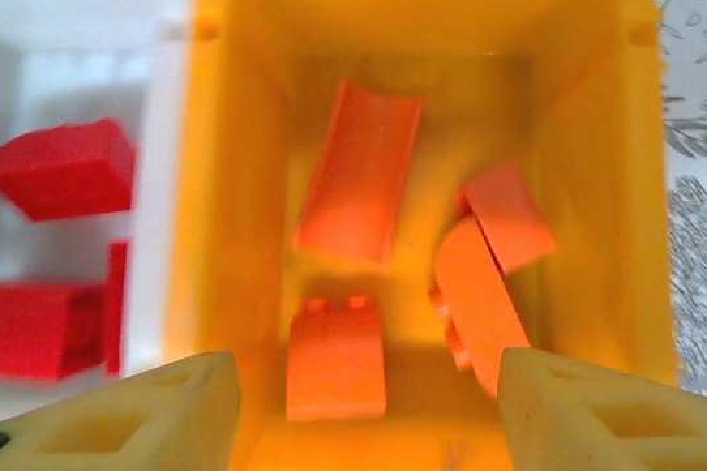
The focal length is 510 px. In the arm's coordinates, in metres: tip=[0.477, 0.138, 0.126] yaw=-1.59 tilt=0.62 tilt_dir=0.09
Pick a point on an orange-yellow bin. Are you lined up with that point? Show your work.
Orange-yellow bin: pixel (607, 129)
Spot straight below the gripper: (385, 327)
Gap right in the image ≈ 0.061 m
Gap up in the image ≈ 0.054 m
Image right, in the arm's axes = (cos(yaw), sin(yaw)) = (cos(-1.59), sin(-1.59)) = (-0.019, -1.000)
Image up, in the arm's axes = (-sin(yaw), cos(yaw)) = (1.000, -0.019)
Move = gap right * image right + gap up * image up = 0.061 * (-0.019, -1.000) + 0.054 * (1.000, -0.019) = (0.053, -0.062) m
Target = tip + move = (0.477, 0.138) + (0.053, -0.062) = (0.530, 0.076) m
Distance to move = sqrt(0.053^2 + (-0.062)^2) = 0.082 m
Lined up (within 0.02 m)? 0.082 >= 0.02, so no
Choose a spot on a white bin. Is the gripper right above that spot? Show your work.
White bin: pixel (59, 12)
Spot straight below the gripper: (385, 327)
Gap right in the image ≈ -0.110 m
Gap up in the image ≈ 0.110 m
Image right, in the arm's axes = (cos(yaw), sin(yaw)) = (cos(-1.59), sin(-1.59)) = (-0.019, -1.000)
Image up, in the arm's axes = (-sin(yaw), cos(yaw)) = (1.000, -0.019)
Move = gap right * image right + gap up * image up = -0.110 * (-0.019, -1.000) + 0.110 * (1.000, -0.019) = (0.112, 0.108) m
Target = tip + move = (0.477, 0.138) + (0.112, 0.108) = (0.589, 0.246) m
Distance to move = sqrt(0.112^2 + 0.108^2) = 0.156 m
Lined up (within 0.02 m)? 0.156 >= 0.02, so no
